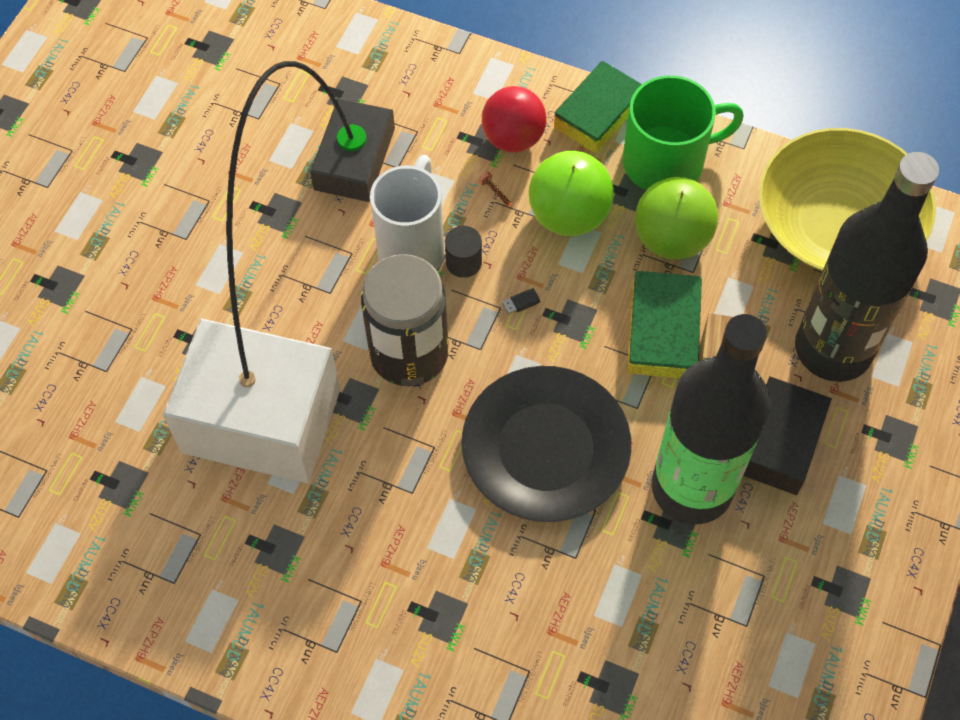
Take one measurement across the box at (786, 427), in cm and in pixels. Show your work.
True size ≈ 9.5 cm
Edge pixels: (768, 484), (800, 387)
Apparent size = √((800 − 768)² + (484 − 387)²) = 102 px
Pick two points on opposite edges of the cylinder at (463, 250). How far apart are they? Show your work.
True size ≈ 5.0 cm
Edge pixels: (463, 226), (463, 277)
Apparent size = 277 − 226 = 51 px
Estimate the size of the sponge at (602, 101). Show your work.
True size ≈ 9.0 cm
Edge pixels: (570, 137), (626, 75)
Apparent size = √((626 − 570)² + (137 − 75)²) = 84 px
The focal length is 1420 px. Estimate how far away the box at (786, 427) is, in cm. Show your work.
Depth = focal length × true size / apparent size = 1420 × 9.5 / 102 = 132.3 cm
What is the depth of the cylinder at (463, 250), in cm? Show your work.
Depth = focal length × true size / apparent size = 1420 × 5.0 / 51 = 139.2 cm
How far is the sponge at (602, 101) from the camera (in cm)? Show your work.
Depth = focal length × true size / apparent size = 1420 × 9.0 / 84 = 152.1 cm
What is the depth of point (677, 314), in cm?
135.3
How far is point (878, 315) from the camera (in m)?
1.234
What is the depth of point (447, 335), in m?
1.328
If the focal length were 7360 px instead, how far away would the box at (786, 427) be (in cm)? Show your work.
Depth = focal length × true size / apparent size = 7360 × 9.5 / 102 = 685.5 cm
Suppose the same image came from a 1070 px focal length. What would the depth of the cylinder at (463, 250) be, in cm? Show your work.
Depth = focal length × true size / apparent size = 1070 × 5.0 / 51 = 104.9 cm
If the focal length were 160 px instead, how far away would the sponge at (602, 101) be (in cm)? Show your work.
Depth = focal length × true size / apparent size = 160 × 9.0 / 84 = 17.1 cm
